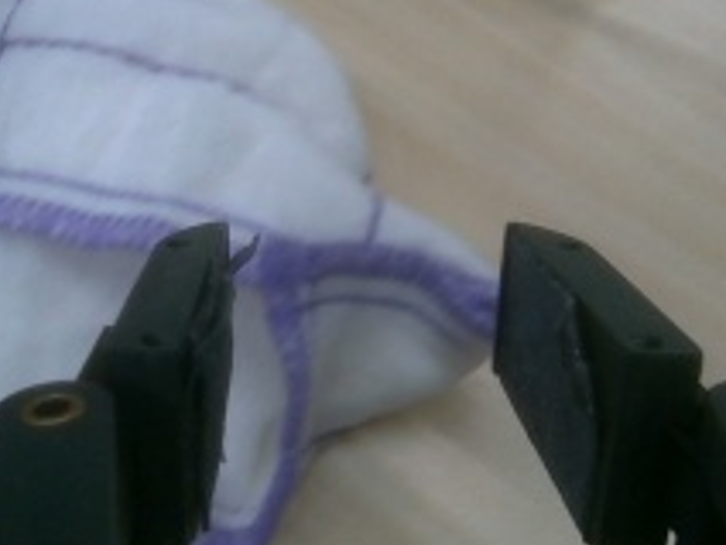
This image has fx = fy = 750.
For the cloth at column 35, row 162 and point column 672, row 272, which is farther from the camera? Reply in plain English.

It would be point column 672, row 272.

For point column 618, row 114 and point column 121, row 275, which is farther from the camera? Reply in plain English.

It would be point column 618, row 114.

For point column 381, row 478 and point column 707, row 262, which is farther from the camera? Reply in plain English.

It would be point column 707, row 262.

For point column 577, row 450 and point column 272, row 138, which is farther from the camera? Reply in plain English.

It would be point column 272, row 138.

